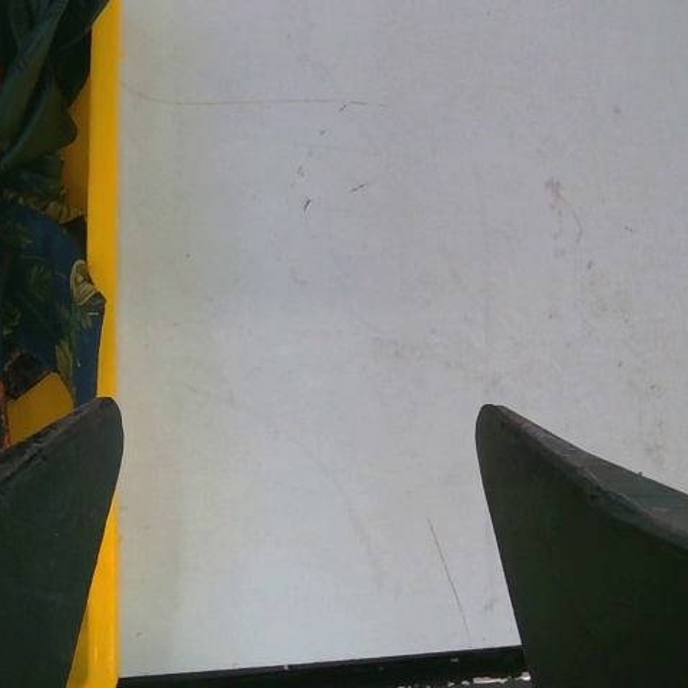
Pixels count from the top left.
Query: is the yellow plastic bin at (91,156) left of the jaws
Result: yes
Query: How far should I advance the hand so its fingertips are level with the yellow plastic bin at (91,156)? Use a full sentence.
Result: Moving straight along its axis, the tool tip reaches the level of the yellow plastic bin at (91,156) after 14.8 cm.
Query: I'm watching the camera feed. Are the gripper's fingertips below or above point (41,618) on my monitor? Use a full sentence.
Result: In the picture, the gripper's fingertips are above point (41,618).
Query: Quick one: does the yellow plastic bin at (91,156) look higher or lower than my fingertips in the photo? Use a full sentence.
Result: The yellow plastic bin at (91,156) is higher in the photo.
